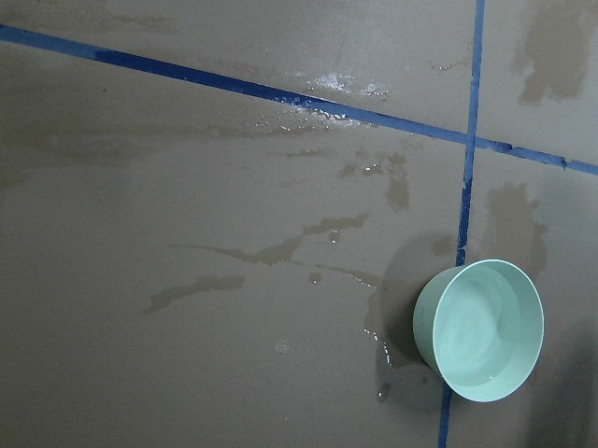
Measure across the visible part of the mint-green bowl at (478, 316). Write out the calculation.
Actual size ~ 12.1 cm
Opposite edges: (434, 277), (530, 372)
Apparent size = sqrt((530 - 434)**2 + (372 - 277)**2) = 135 px
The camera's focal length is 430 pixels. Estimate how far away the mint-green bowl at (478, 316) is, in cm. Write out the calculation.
Depth = focal length * actual size / apparent size = 430 * 12.1 / 135 = 38.5 cm
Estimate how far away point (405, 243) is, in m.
0.387
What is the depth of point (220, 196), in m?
0.329
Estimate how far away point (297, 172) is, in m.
0.351
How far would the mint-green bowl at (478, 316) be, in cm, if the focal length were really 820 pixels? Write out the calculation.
Depth = focal length * actual size / apparent size = 820 * 12.1 / 135 = 73.5 cm
